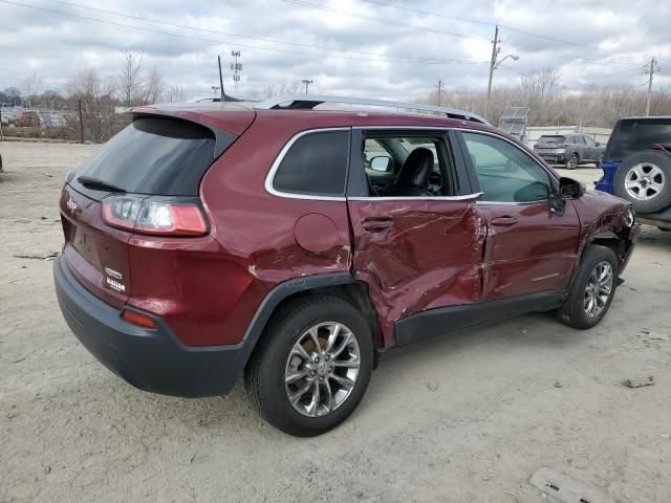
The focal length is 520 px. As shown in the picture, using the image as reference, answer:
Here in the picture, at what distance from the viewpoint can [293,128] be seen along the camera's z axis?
279 cm

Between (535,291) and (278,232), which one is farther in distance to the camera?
(535,291)

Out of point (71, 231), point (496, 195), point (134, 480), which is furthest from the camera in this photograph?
point (496, 195)

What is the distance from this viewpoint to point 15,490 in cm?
243

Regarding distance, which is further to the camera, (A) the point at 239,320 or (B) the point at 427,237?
(B) the point at 427,237

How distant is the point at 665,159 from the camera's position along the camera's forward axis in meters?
6.52

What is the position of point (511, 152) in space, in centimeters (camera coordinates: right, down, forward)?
(133, -75, 397)

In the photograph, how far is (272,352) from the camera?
2.67 m

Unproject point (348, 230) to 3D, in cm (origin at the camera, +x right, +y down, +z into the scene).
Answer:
(7, -12, 285)

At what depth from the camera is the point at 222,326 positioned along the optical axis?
8.25 feet

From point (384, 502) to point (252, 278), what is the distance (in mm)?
1234

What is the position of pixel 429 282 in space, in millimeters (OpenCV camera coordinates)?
(597, 197, 3328)

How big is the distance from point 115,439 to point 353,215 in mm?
1781

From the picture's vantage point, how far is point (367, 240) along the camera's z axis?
293 cm

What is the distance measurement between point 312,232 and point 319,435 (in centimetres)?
118

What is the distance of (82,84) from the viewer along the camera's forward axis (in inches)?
1296

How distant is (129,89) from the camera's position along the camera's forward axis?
34.3 m

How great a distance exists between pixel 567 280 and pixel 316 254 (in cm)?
261

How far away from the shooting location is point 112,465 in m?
2.64

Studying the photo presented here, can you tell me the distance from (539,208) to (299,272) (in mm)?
2200

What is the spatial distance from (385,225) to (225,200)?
38.4 inches

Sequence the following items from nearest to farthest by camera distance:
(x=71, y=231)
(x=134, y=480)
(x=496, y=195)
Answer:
(x=134, y=480)
(x=71, y=231)
(x=496, y=195)

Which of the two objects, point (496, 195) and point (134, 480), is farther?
point (496, 195)
